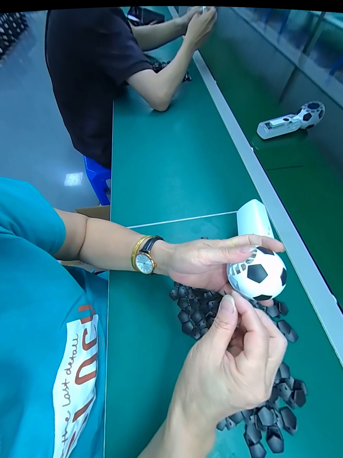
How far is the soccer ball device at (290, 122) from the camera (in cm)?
45.9
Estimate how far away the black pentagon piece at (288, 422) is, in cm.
21.4
